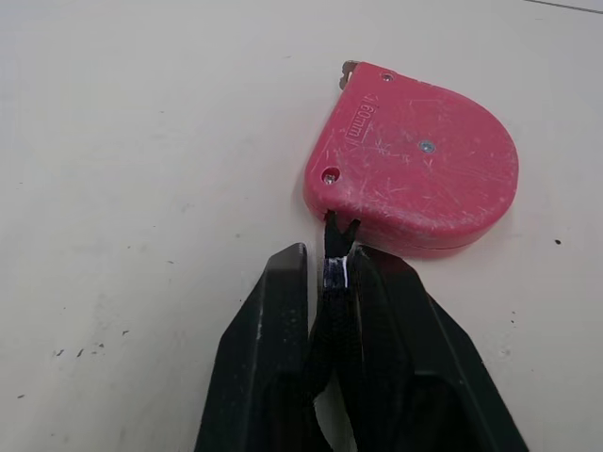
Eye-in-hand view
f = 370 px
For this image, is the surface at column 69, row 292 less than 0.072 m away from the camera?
no
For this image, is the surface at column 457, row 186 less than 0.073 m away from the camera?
no
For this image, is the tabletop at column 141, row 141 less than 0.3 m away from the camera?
yes
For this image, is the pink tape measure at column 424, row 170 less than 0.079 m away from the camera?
no
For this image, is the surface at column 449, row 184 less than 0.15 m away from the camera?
yes
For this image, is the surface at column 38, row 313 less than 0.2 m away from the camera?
yes
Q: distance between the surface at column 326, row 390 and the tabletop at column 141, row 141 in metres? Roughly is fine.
0.10 m
